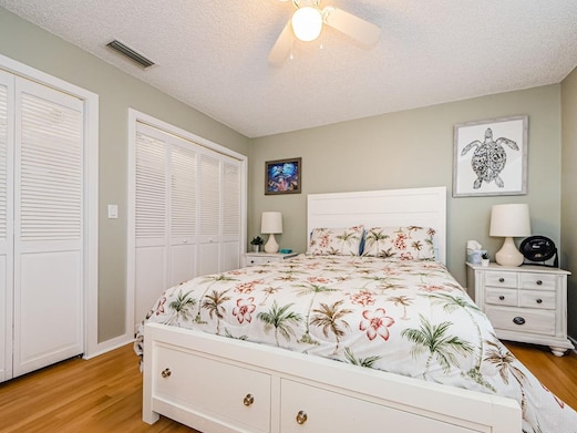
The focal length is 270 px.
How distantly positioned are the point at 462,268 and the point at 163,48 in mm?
3364

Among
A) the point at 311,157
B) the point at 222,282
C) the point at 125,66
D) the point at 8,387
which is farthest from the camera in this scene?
the point at 311,157

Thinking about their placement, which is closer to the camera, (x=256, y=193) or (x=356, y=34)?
(x=356, y=34)

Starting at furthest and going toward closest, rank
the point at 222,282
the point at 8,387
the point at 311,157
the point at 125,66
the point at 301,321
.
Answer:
the point at 311,157, the point at 125,66, the point at 8,387, the point at 222,282, the point at 301,321

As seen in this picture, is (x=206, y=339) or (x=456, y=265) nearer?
(x=206, y=339)

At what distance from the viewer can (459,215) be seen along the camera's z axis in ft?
8.99

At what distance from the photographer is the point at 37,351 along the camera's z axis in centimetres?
200

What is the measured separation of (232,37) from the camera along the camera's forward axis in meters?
1.98

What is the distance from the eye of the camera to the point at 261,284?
1446 millimetres

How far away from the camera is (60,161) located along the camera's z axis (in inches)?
83.4

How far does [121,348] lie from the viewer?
94.5 inches

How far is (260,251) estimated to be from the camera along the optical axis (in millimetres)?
3924

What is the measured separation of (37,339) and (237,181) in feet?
8.29

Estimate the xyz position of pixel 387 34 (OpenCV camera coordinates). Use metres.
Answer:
(0.70, -1.28, 1.86)

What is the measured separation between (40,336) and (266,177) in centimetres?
278

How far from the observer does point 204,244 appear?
11.0ft

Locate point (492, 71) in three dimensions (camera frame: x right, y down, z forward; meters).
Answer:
(1.77, -1.26, 2.22)

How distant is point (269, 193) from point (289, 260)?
171 cm

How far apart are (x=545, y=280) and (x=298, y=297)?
218 cm

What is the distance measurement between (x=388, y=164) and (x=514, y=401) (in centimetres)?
266

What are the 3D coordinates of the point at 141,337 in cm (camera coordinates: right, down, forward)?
(-82, 68, 162)

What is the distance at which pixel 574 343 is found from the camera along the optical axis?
6.73ft

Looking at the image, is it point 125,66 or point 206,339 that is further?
point 125,66
